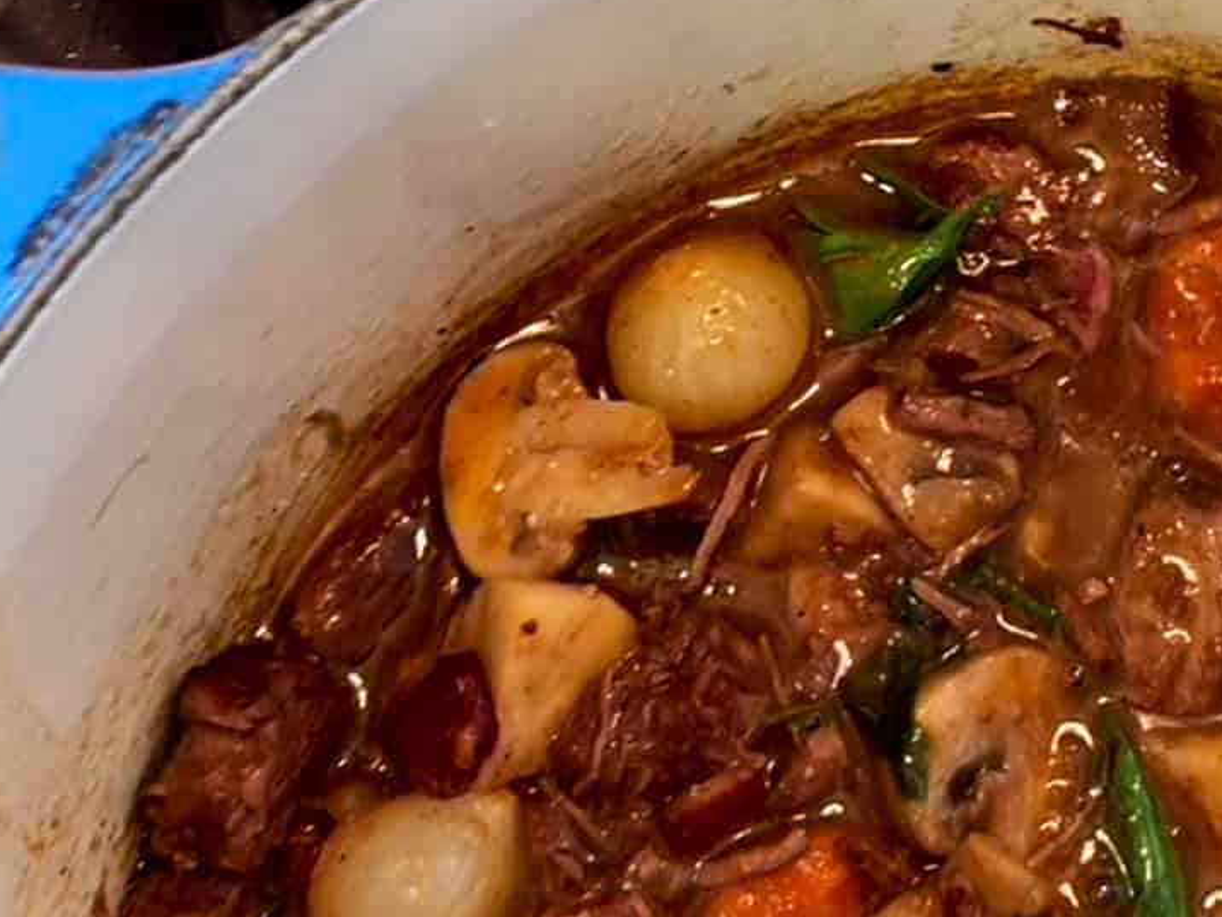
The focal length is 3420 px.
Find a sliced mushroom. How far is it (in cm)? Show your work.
Position in the image: (545, 460)
Edges: (441, 482), (673, 436)
Span in the image = √((673 - 441)² + (482 - 436)²) = 237 px
True span ≈ 2.9 cm
Depth = focal length · true span / span in the image = 3420 · 2.9 / 237 = 41.8 cm
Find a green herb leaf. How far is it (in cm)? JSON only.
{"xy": [1149, 864], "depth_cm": 41.7}
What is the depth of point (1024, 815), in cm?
41.9
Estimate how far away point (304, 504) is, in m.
0.427
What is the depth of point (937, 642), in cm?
42.6
